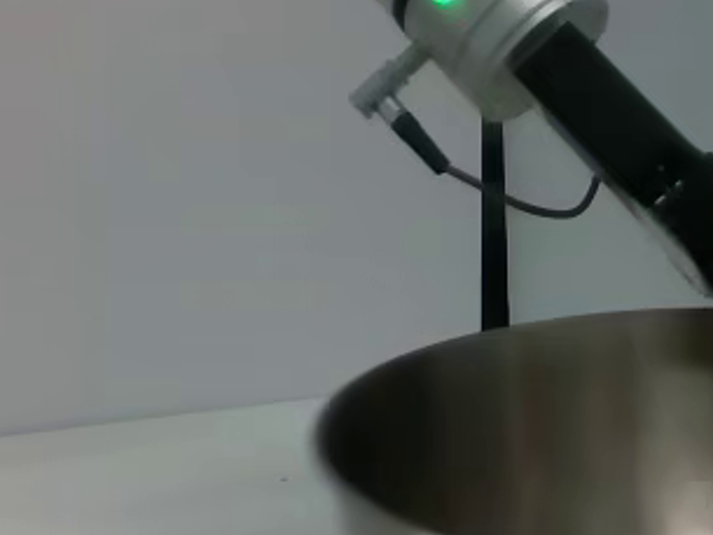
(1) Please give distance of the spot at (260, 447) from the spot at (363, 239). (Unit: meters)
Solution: 0.213m
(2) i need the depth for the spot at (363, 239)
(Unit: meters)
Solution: 1.007m
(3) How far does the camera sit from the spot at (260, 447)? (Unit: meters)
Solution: 0.847m
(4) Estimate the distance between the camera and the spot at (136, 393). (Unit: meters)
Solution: 0.936m
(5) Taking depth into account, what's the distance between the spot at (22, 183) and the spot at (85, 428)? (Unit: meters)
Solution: 0.158m
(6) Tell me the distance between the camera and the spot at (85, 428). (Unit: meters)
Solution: 0.914m
